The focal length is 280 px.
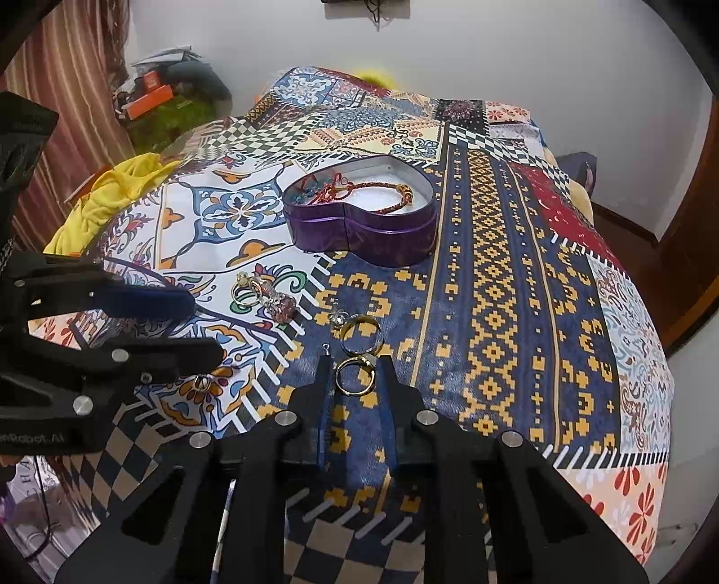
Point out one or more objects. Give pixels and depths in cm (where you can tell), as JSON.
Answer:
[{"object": "small silver stud", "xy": [336, 320], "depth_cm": 14.3}, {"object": "purple heart-shaped tin", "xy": [364, 234], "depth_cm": 15.4}, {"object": "bed", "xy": [516, 251], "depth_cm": 15.9}, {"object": "gold ring", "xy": [354, 377]}]

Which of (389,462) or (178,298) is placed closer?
(389,462)

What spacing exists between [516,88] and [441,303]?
1.458 meters

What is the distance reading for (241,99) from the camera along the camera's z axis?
51.55 inches

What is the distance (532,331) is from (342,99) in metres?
0.635

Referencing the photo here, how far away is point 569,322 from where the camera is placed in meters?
0.120

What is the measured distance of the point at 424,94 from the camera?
1081mm

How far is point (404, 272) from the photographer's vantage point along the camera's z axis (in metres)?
0.157

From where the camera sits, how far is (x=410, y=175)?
0.180m

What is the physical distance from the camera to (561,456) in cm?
7.9

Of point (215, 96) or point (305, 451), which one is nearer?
point (305, 451)

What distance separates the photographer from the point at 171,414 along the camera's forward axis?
0.104 metres

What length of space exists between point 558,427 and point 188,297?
0.650 feet

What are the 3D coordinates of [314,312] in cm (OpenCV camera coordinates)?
(-1.9, 0.8, 14.8)

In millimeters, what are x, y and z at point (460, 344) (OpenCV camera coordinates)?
(52, 22, 123)

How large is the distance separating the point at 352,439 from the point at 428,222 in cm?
11.6

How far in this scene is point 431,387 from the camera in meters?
0.114

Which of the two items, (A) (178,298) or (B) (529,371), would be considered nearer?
(B) (529,371)
